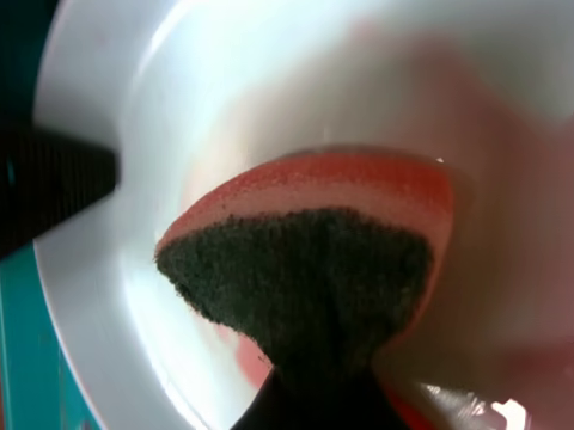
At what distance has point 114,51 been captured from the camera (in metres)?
0.11

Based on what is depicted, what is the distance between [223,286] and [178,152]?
51 millimetres

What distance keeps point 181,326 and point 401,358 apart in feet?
0.23

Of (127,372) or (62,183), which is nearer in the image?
(62,183)

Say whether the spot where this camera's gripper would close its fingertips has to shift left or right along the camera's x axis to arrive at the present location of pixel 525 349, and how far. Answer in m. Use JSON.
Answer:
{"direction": "right", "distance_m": 0.045}

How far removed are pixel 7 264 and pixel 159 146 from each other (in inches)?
3.38

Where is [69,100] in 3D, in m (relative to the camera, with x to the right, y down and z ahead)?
(-0.062, -0.033, 0.116)

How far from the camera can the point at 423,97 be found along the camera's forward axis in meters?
0.08

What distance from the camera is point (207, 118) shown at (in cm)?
10.4

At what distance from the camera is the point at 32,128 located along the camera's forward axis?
0.10m

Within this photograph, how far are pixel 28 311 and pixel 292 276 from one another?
140 millimetres

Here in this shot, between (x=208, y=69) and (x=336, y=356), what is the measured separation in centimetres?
7.5

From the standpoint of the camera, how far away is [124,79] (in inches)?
4.34

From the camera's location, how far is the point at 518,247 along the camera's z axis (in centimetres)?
7.7

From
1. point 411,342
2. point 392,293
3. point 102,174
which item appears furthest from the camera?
point 102,174

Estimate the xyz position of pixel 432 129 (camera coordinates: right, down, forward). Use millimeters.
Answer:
(31, -18, 79)

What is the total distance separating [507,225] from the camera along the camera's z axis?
0.250 feet

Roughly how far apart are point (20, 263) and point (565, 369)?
0.18 meters

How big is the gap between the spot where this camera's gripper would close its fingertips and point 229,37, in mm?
80

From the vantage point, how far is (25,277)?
15.5 cm

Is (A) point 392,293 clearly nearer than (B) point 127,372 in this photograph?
Yes

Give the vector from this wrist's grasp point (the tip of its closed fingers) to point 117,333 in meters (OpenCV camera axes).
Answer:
(-0.066, 0.006, 0.044)

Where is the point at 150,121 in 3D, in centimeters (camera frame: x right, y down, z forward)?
(-3.8, -2.6, 11.3)

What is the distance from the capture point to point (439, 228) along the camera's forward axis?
77 millimetres

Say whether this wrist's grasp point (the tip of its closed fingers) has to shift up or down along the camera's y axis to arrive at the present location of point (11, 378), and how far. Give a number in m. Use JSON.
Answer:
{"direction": "down", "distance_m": 0.033}

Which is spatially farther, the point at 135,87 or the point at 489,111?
the point at 135,87

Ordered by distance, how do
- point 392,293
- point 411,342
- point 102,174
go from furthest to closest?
1. point 102,174
2. point 411,342
3. point 392,293
